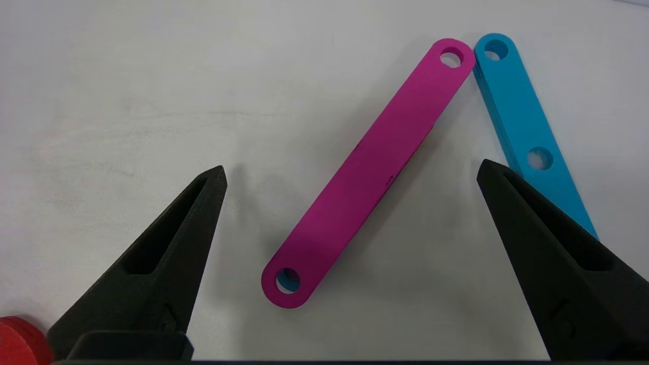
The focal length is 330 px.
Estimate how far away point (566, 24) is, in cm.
15.0
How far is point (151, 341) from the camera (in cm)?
6.1
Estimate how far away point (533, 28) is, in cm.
15.1
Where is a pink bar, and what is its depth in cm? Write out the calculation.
Pixel: (332, 221)
Edge pixels: (272, 302), (462, 43)
Size in the image = √((462 - 272)² + (302 - 43)²) = 321 px
Actual size ≈ 13.0 cm
Distance = focal length · actual size / size in the image = 330 · 13.0 / 321 = 13.4 cm
